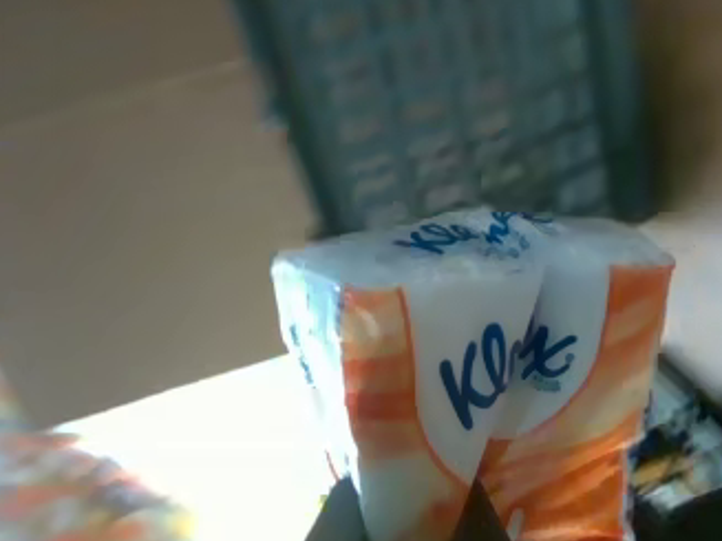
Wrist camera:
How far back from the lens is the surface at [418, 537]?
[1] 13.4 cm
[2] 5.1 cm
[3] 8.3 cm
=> 3
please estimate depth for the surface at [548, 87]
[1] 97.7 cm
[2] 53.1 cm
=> 2
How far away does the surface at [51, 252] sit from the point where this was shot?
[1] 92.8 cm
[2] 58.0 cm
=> 1
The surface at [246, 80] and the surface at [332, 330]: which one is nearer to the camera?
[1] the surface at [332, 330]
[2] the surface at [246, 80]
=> 1
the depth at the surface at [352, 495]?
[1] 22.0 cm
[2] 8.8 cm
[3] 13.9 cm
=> 2
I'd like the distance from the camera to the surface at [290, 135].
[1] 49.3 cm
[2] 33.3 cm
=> 1
